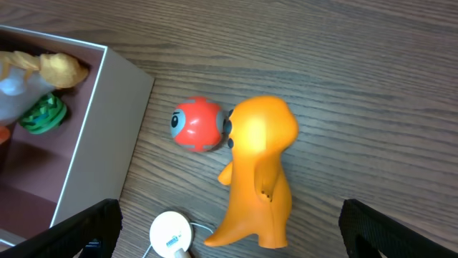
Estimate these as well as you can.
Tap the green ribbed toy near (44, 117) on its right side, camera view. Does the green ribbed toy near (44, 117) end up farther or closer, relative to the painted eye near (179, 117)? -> farther
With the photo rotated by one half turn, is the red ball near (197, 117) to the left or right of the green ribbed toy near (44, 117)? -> left
